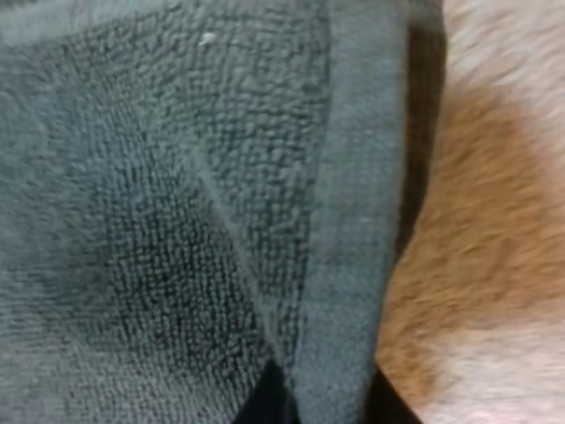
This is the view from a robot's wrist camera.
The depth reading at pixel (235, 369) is 0.151 m.
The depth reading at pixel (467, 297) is 0.158 m.
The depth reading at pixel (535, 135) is 0.143 m.
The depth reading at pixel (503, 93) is 0.140 m.
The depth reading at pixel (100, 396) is 0.165 m.
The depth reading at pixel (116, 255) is 0.147 m.
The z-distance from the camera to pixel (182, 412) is 0.162 m.
